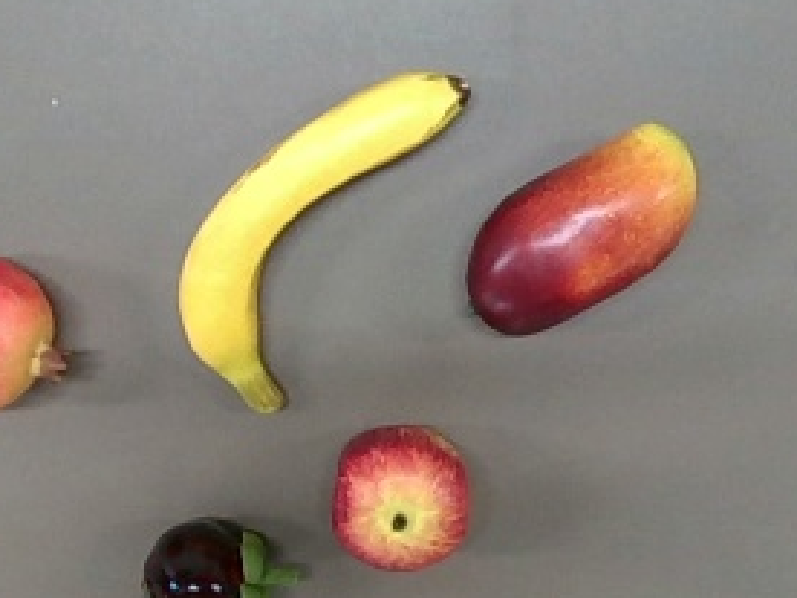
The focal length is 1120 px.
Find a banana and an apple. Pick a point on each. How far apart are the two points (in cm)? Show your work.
Banana: at (397, 114), depth: about 52.2 cm
Apple: at (402, 481), depth: about 52.9 cm
Difference across the image: about 17.2 cm
Depth difference = 52.9 - 52.2 = 0.7 cm
Total distance = sqrt(difference across the image^2 + depth difference^2) = sqrt(17.2^2 + 0.7^2) = 17.2 cm
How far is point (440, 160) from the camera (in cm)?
55.2
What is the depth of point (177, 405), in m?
0.589
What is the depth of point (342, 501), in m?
0.538
